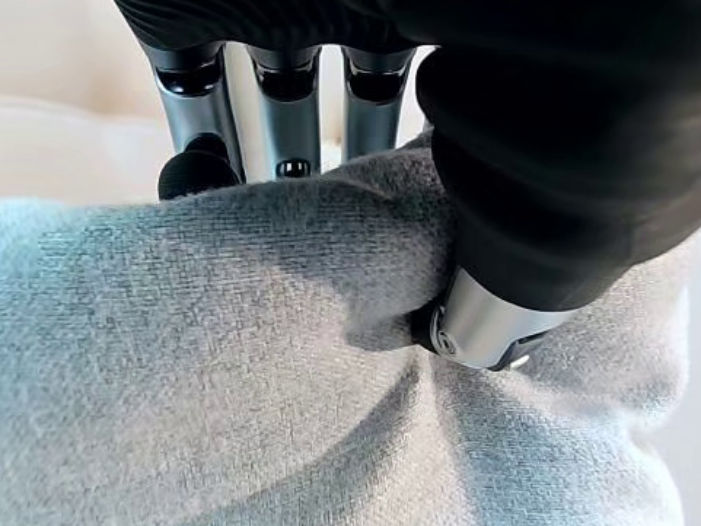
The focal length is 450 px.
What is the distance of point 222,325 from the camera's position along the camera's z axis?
70 millimetres

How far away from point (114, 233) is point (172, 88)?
0.212 feet

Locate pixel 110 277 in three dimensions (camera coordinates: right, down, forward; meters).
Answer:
(-0.039, 0.002, 0.071)

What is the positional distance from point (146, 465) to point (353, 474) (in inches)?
1.58

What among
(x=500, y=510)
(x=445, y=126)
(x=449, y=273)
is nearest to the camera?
(x=445, y=126)

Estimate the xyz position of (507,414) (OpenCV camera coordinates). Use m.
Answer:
(0.037, 0.036, 0.109)

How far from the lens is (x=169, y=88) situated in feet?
0.39

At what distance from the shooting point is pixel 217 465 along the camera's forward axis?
8.2 cm

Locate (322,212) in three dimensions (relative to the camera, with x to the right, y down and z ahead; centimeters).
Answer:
(-0.4, -0.8, 7.3)

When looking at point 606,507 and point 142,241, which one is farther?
point 606,507

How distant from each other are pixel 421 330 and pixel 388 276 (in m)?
0.02

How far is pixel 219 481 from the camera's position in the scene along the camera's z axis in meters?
0.08

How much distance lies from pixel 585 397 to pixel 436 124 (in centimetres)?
8.3

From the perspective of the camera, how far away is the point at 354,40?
0.286ft

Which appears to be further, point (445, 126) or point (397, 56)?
point (397, 56)

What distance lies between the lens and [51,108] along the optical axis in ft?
1.23

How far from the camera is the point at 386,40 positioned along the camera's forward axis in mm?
88

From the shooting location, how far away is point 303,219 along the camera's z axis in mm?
72

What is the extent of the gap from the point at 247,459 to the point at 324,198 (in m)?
0.05

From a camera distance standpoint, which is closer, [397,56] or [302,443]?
[302,443]

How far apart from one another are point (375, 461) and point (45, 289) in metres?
0.07

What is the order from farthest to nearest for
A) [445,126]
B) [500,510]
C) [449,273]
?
[500,510] > [449,273] > [445,126]

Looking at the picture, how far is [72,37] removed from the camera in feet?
1.28
